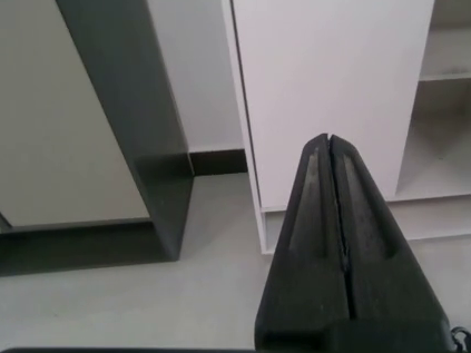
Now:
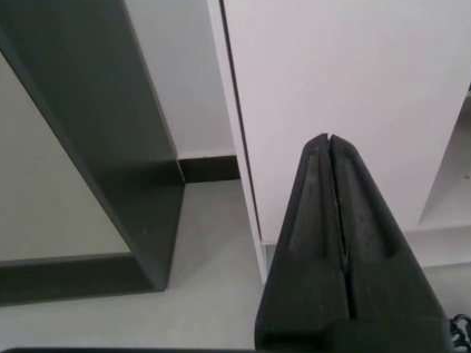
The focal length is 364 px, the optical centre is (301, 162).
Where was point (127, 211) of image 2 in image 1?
[149, 181]
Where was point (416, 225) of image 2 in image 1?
[394, 195]
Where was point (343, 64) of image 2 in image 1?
[322, 47]
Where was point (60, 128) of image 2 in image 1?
[104, 100]
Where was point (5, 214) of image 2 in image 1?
[51, 178]
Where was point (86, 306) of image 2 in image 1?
[107, 275]
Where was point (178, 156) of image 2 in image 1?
[189, 150]
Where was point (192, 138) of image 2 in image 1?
[202, 133]
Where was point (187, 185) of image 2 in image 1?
[196, 178]
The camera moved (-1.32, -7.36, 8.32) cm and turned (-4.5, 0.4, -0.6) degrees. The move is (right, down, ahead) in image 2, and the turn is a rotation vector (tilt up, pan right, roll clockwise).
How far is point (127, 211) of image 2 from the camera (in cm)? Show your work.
Same point in image 1: (149, 181)
Lens distortion: small
With the camera's turn undone = (149, 181) rotated by (4.5, -0.4, 0.6) degrees = (146, 151)
Shift in y = 151 - 211 = -60 px
Pixels from centre = 151 - 162 = -11 px
Depth = (focal length * move down - pixels from centre * move ahead) / shift = (364 * (-7.36) - (-11) * 8.32) / (-60) = (-2679.04 - (-91.52)) / (-60) = -2587.52 / (-60) = 43.1 cm
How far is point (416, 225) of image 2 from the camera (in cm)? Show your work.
Same point in image 1: (394, 195)
Lens distortion: small
With the camera's turn undone = (394, 195) rotated by (4.5, -0.4, 0.6) degrees = (391, 167)
Shift in y = 167 - 225 = -58 px
Pixels from centre = 167 - 162 = 5 px
Depth = (focal length * move down - pixels from centre * move ahead) / shift = (364 * (-7.36) - 5 * 8.32) / (-58) = (-2679.04 - 41.6) / (-58) = -2720.64 / (-58) = 46.9 cm
